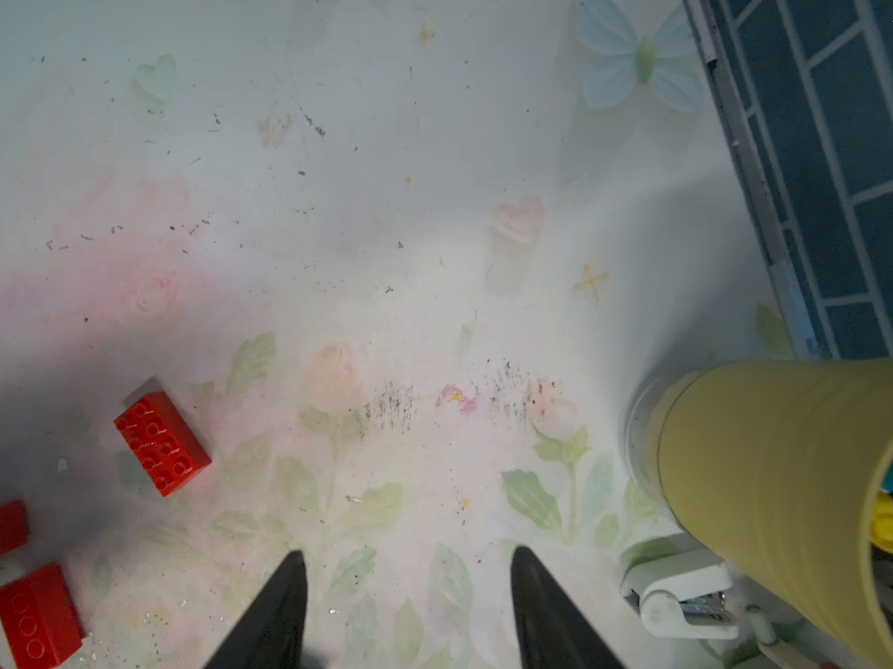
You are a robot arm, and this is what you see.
To reach the small yellow cross, the hand has to go right.
To grasp the studs-up red brick near (155, 430), the jaws have to slide left.
The axial distance from the jaws to the studs-up red brick near (155, 430) is 16.0 cm.
The fingertips would come level with the small yellow cross after a forward move of 21.0 cm.
